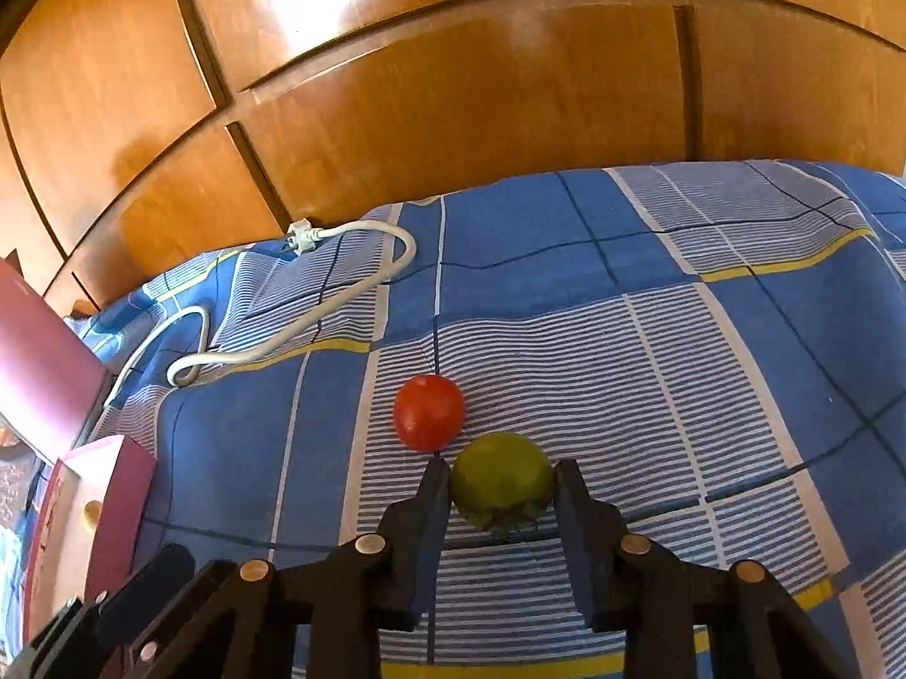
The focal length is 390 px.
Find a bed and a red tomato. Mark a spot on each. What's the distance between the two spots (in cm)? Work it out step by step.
Bed: pixel (765, 367), depth ≈ 13.9 cm
Red tomato: pixel (429, 411), depth ≈ 14.4 cm
Difference across the image ≈ 14.0 cm
Depth difference = 14.4 − 13.9 = 0.5 cm
Distance = √(difference across the image² + depth difference²) = √(14.0² + 0.5²) = 14.0 cm
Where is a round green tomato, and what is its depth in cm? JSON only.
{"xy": [501, 475], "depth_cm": 11.2}
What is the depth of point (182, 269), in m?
0.314
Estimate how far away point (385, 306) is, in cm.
21.6
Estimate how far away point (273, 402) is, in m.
0.186
